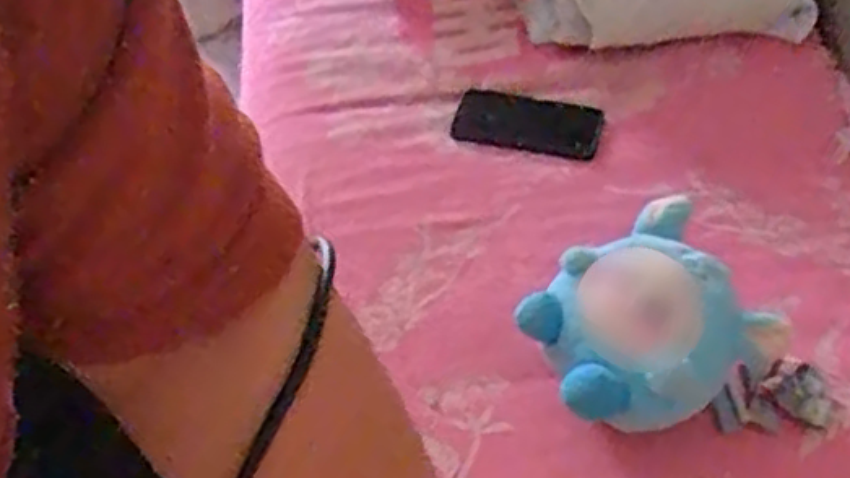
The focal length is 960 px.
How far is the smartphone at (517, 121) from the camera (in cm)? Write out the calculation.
Edges: (454, 113), (602, 136)
Physical size parallel to the image plane ~ 16.2 cm
Apparent size = sqrt((602 - 454)**2 + (136 - 113)**2) = 150 px
Depth = focal length * physical size / apparent size = 960 * 16.2 / 150 = 103.7 cm
